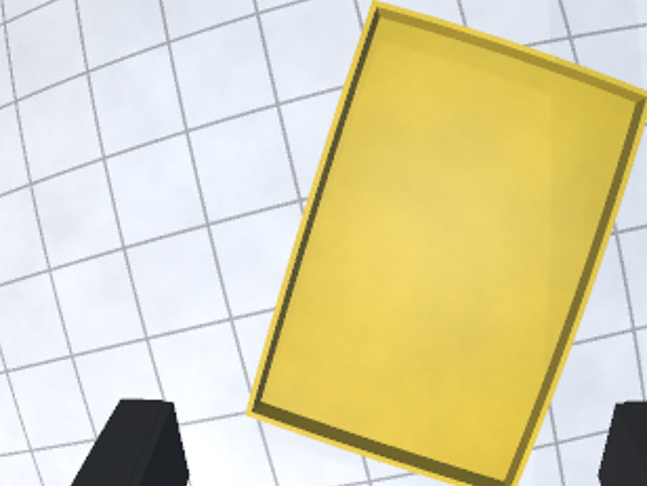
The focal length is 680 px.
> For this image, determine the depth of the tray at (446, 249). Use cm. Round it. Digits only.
37
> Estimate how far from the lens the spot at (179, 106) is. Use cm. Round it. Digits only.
39
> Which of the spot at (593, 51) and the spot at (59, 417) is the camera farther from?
spot at (59, 417)
